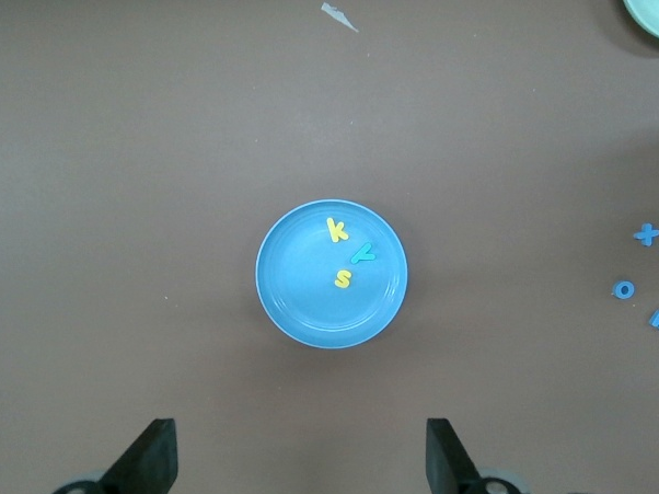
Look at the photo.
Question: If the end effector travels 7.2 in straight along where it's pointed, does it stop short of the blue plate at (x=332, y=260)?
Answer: Yes

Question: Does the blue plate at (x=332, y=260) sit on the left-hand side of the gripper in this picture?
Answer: No

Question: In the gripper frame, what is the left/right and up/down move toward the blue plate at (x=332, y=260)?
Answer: 0.5 in right, 1.4 in up

